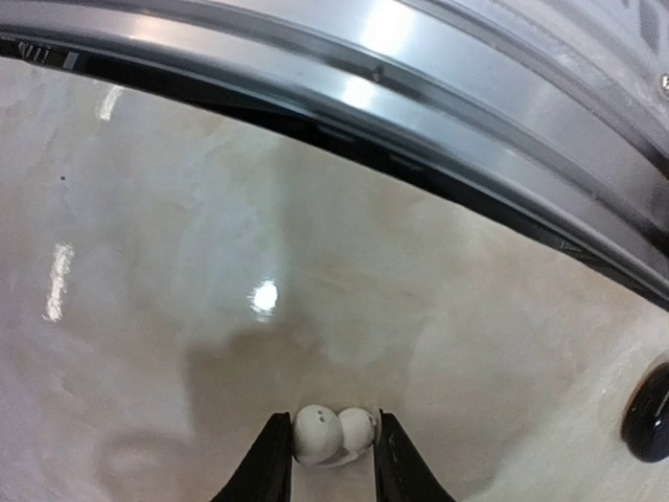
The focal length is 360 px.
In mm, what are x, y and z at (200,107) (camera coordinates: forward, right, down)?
(90, -37, -39)

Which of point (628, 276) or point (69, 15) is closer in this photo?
point (69, 15)

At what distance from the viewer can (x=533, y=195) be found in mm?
96

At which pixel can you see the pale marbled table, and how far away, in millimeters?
(209, 261), 93 millimeters

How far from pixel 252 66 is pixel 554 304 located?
0.12 meters

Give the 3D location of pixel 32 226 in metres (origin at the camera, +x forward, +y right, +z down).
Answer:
(0.088, -0.098, -0.006)

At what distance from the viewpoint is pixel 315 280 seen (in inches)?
3.75

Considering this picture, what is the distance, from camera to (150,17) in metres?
0.08

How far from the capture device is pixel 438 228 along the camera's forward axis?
96 mm

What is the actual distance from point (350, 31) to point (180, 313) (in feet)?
0.31

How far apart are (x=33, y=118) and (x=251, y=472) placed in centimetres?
12.4

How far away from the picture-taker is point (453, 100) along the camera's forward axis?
0.303 ft

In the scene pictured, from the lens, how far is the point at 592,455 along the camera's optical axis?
110 millimetres

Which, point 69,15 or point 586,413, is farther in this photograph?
point 586,413

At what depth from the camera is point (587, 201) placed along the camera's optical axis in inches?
3.85

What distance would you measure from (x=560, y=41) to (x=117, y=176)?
0.15 metres

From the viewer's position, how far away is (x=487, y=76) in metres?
0.09
